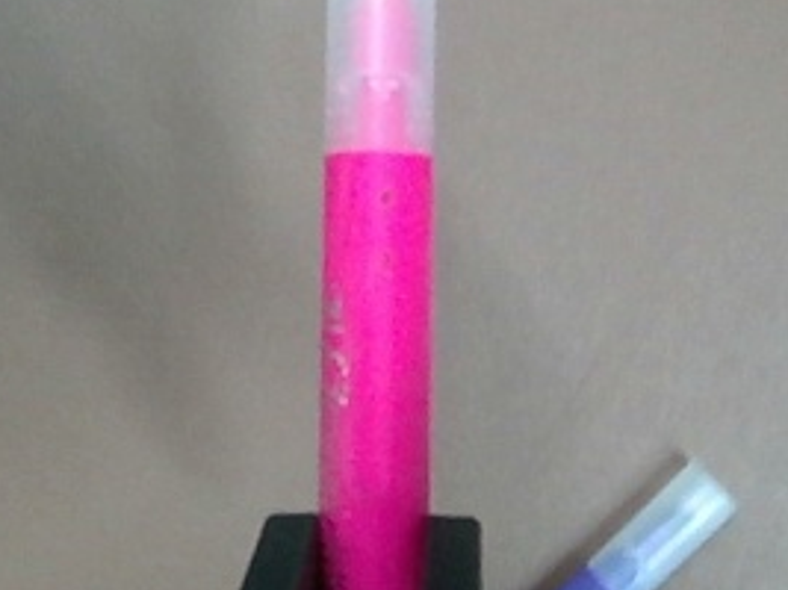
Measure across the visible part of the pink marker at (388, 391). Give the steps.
Physical size ~ 1.5 cm
Edge pixels: (323, 390), (432, 392)
Apparent size = sqrt((432 - 323)**2 + (392 - 390)**2) = 109 px
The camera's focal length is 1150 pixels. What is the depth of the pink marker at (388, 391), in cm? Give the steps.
Distance from the camera = focal length * physical size / apparent size = 1150 * 1.5 / 109 = 15.8 cm
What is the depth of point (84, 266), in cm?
26.8
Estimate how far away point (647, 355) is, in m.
0.27
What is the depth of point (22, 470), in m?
0.27
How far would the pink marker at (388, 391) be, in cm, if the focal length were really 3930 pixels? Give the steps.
Distance from the camera = focal length * physical size / apparent size = 3930 * 1.5 / 109 = 54.1 cm
